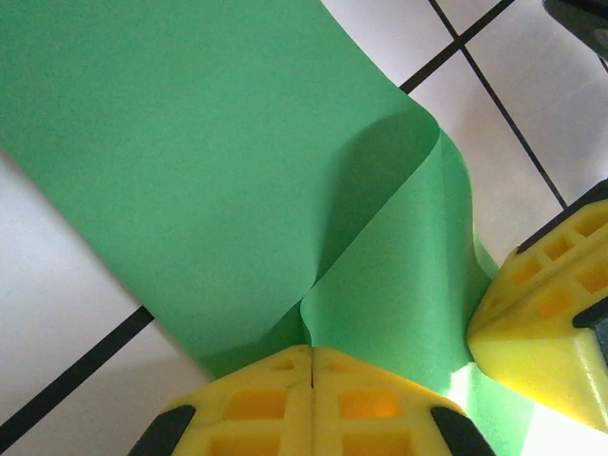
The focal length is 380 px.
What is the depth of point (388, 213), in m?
0.110
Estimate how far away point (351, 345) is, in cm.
9.9
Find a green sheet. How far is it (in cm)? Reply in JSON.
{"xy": [222, 144], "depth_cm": 9.6}
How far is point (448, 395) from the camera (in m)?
0.113
